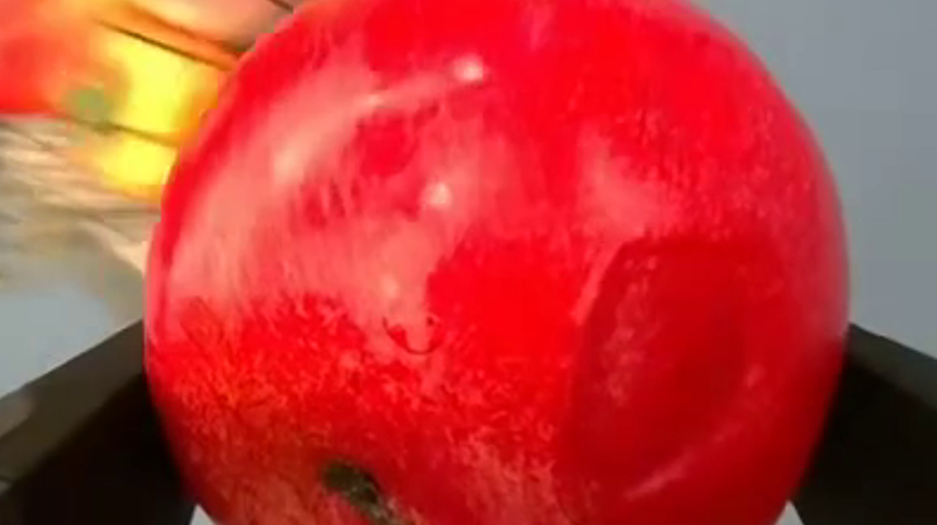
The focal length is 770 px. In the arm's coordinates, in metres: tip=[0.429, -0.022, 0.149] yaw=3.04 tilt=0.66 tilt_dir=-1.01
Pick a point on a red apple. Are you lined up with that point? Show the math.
Red apple: at (502, 289)
Spot straight below the gripper: (484, 335)
Offset right in the picture ≈ 0.018 m
Offset up in the picture ≈ 0.004 m
Picture right, in the arm's axes = (cos(yaw), sin(yaw)) = (cos(3.04), sin(3.04)) = (-0.995, 0.101)
Picture up, in the arm's axes = (-sin(yaw), cos(yaw)) = (-0.101, -0.995)
Move = offset right × picture right + offset up × picture up = 0.018 × (-0.995, 0.101) + 0.004 × (-0.101, -0.995) = (-0.018, -0.002) m
Goal = tip + move = (0.429, -0.022) + (-0.018, -0.002) = (0.411, -0.024) m
Distance to move = √((-0.018)² + (-0.002)²) = 0.018 m
Lined up (within 0.02 m)? 0.018 < 0.02, so yes
